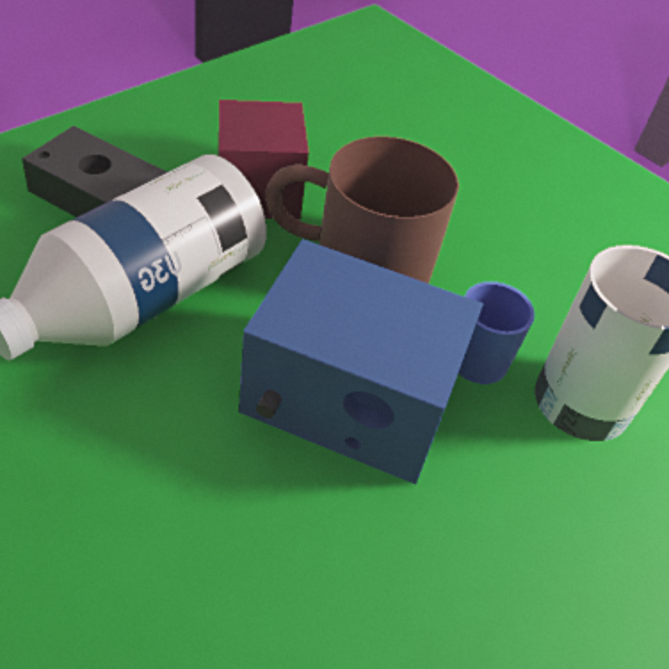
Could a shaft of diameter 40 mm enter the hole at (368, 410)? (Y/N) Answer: N
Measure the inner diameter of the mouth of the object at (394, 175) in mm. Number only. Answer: 74
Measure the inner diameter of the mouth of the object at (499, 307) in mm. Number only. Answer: 35
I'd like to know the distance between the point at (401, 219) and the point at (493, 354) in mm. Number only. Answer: 91
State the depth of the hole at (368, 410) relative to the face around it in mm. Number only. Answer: 11
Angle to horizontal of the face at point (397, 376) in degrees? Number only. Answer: 0
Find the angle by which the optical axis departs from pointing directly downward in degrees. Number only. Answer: 41
